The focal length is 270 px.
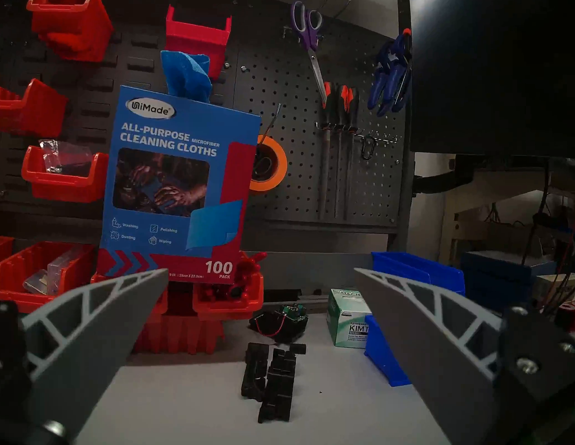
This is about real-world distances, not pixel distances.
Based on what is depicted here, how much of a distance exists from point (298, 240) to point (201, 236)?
33.2 centimetres

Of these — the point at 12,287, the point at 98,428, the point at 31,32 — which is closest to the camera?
the point at 98,428

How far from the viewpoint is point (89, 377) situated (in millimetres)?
60

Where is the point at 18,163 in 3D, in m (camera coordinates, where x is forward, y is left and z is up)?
(0.396, 0.506, 0.104)

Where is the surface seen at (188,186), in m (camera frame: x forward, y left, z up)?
(0.326, 0.124, 0.045)

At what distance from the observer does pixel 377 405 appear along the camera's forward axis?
367 mm

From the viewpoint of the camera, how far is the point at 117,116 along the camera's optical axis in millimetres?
279

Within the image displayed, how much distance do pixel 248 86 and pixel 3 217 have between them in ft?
1.865

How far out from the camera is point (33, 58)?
1.229 feet

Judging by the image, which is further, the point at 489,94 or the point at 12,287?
the point at 489,94

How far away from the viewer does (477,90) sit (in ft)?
1.337

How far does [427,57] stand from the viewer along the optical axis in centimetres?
44.7

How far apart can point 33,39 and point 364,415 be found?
86.0 centimetres

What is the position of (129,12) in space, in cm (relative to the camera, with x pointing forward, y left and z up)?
(43.0, 31.3, 42.0)

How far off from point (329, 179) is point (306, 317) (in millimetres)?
310

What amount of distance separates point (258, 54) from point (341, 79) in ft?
0.690

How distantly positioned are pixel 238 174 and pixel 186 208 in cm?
8.1

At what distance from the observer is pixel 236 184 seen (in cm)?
35.1

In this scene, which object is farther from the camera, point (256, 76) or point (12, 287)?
point (256, 76)

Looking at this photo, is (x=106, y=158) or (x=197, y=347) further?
(x=197, y=347)

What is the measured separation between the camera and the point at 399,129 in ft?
2.264

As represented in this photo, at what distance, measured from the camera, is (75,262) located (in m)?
0.356

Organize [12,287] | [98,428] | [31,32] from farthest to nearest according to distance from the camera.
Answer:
1. [31,32]
2. [12,287]
3. [98,428]
